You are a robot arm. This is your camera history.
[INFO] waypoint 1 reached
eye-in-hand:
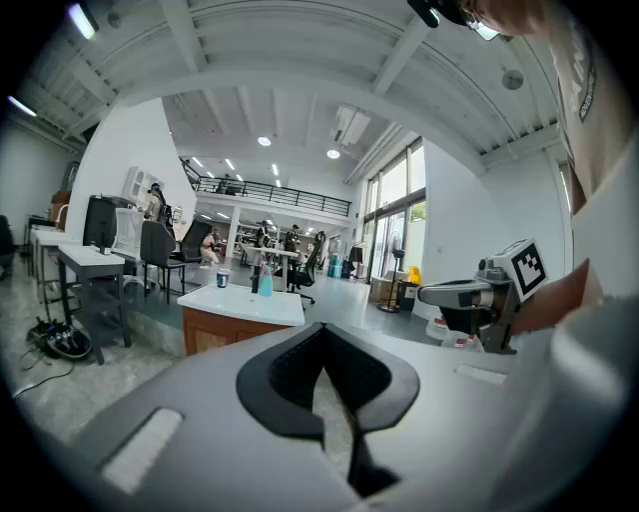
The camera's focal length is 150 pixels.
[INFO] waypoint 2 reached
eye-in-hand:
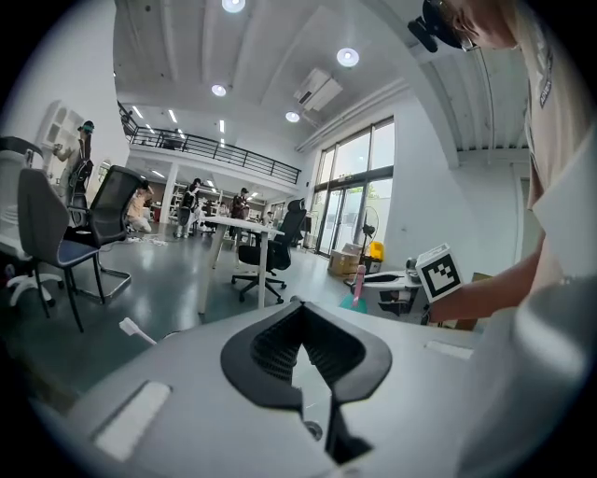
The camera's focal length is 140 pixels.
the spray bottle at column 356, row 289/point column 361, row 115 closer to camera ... the spray bottle at column 356, row 289
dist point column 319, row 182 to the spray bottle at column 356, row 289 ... 5.66 m
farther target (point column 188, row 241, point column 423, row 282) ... point column 188, row 241
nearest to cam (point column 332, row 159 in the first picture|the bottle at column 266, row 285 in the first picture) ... the bottle at column 266, row 285 in the first picture
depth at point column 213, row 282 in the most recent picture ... 1.39 m
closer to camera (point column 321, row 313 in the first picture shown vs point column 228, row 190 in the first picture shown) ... point column 321, row 313 in the first picture shown
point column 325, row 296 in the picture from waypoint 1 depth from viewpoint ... 2.84 m
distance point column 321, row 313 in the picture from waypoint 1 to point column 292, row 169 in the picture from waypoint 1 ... 6.58 m
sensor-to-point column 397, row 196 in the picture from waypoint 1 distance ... 3.97 m
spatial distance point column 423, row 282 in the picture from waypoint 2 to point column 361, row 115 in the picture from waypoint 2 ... 5.11 m
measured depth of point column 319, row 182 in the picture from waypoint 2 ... 5.39 m
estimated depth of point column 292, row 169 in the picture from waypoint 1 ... 6.36 m
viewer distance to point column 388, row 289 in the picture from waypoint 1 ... 2.91 m
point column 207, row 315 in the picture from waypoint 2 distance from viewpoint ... 0.88 m
